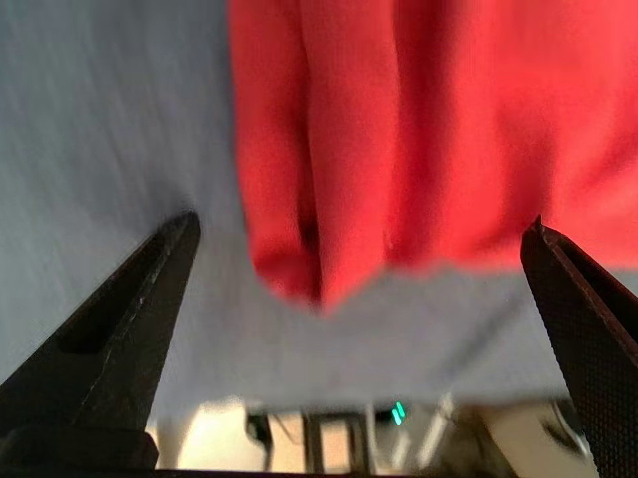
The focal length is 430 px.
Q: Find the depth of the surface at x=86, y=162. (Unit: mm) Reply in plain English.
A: Relative to the camera, the surface at x=86, y=162 sits at a depth of 103 millimetres.
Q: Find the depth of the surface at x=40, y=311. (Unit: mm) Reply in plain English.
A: Relative to the camera, the surface at x=40, y=311 sits at a depth of 122 millimetres.
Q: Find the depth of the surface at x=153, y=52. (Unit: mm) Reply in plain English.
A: Relative to the camera, the surface at x=153, y=52 sits at a depth of 96 millimetres.
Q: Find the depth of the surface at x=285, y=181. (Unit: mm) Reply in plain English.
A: Relative to the camera, the surface at x=285, y=181 sits at a depth of 115 millimetres.
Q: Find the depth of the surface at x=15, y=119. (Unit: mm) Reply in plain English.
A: Relative to the camera, the surface at x=15, y=119 sits at a depth of 94 millimetres.
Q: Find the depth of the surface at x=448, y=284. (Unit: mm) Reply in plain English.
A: Relative to the camera, the surface at x=448, y=284 sits at a depth of 172 millimetres.
